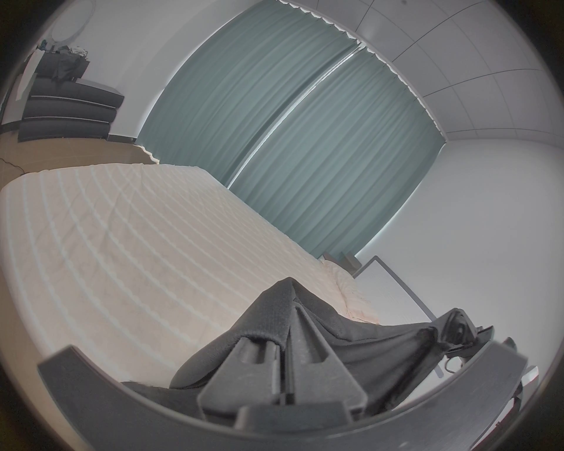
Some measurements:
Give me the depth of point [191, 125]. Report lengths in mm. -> approx. 1423 mm
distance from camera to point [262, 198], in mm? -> approx. 1699 mm
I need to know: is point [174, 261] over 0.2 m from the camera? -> yes
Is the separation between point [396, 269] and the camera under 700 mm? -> no
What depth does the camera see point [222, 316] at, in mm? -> approx. 391 mm
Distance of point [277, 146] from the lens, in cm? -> approx. 152.0 cm
